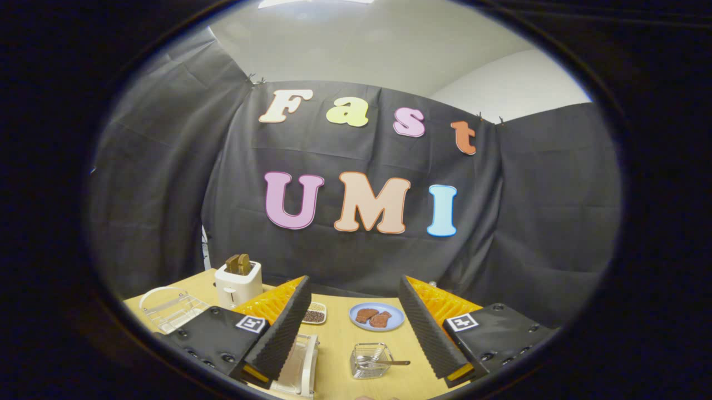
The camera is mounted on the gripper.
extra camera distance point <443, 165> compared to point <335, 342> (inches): 23.0
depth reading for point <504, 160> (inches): 36.0
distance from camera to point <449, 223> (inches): 36.2
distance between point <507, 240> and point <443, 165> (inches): 26.1
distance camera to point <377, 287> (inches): 33.8
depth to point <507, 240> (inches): 31.3
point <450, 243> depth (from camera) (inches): 35.2
